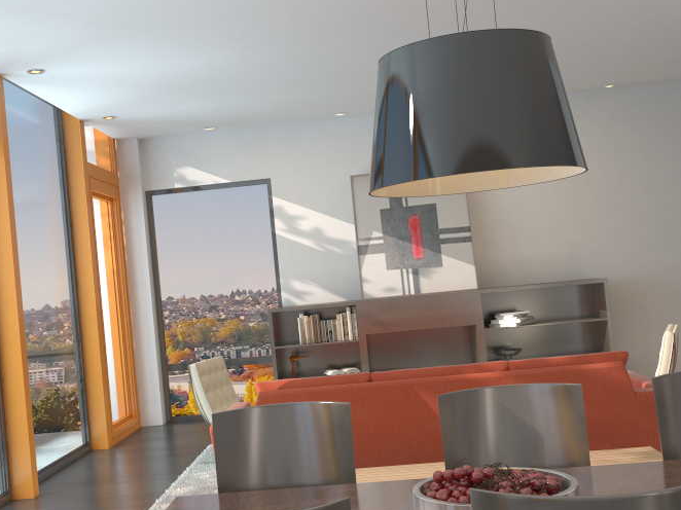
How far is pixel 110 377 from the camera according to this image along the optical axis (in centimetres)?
915

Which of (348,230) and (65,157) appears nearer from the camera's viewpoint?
(65,157)

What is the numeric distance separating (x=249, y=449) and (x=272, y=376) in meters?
6.89

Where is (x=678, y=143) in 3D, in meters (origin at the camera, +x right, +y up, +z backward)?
(3.55, 1.17, -9.87)

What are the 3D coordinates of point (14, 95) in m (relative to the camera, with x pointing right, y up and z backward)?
(-2.72, 1.34, -7.49)

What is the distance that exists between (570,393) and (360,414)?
2.13 m

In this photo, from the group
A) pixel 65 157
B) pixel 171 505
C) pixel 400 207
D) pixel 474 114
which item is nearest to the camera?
pixel 474 114

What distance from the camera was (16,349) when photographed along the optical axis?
21.6 feet

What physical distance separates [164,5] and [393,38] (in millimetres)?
2002

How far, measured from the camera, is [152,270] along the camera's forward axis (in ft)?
32.9

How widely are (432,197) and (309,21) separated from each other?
12.7 feet

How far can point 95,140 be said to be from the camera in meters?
9.43

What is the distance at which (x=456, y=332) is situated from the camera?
921cm

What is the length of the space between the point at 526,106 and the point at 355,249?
7735 mm

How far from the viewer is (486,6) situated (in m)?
6.31

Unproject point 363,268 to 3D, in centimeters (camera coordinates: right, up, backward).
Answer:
(24, -15, -960)

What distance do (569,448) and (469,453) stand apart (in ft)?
1.07

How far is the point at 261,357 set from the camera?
997cm

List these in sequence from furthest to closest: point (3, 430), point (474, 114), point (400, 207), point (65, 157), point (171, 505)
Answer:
point (400, 207), point (65, 157), point (3, 430), point (171, 505), point (474, 114)

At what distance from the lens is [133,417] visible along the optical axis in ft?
31.6

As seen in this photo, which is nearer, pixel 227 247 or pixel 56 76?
pixel 56 76

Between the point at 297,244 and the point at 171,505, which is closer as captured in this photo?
the point at 171,505

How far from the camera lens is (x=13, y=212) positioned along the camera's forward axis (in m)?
6.70
